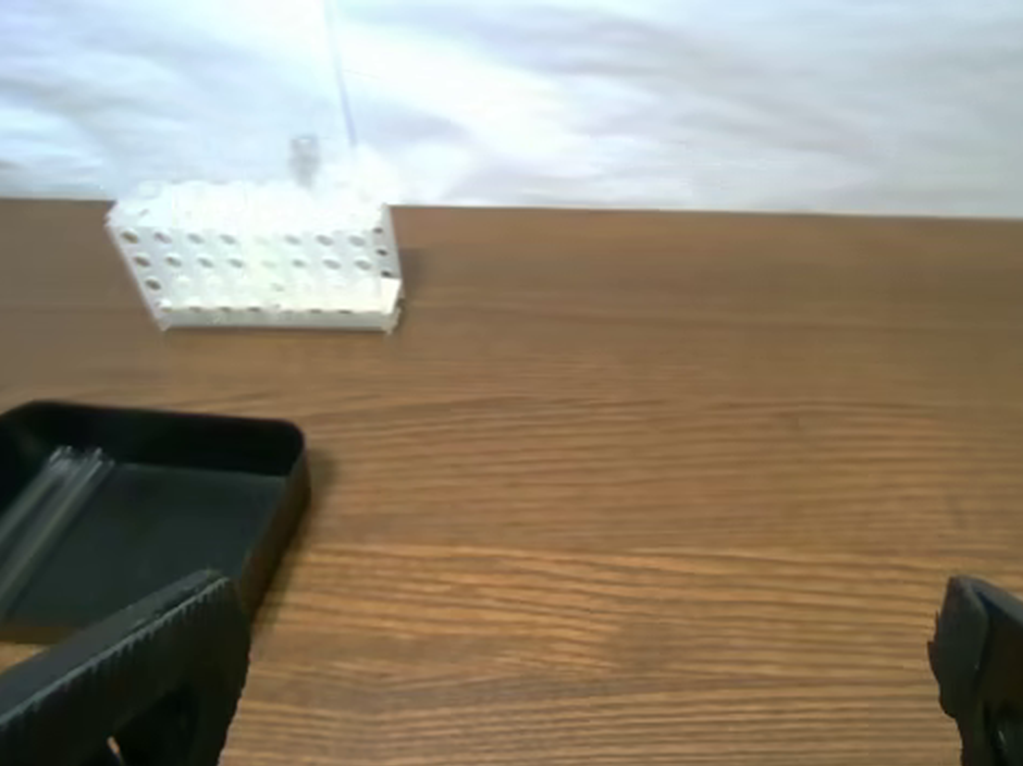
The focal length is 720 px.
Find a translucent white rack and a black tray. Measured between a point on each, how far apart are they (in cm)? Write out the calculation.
Translucent white rack: pixel (253, 253), depth ≈ 48.9 cm
Black tray: pixel (194, 503), depth ≈ 40.9 cm
Offset across the image ≈ 16.1 cm
Depth offset = 48.9 - 40.9 = 8.0 cm
Distance = sqrt(offset across the image^2 + depth offset^2) = sqrt(16.1^2 + 8.0^2) = 18.0 cm
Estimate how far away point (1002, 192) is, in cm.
66.0
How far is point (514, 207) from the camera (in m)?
0.675
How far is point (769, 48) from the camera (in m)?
0.579
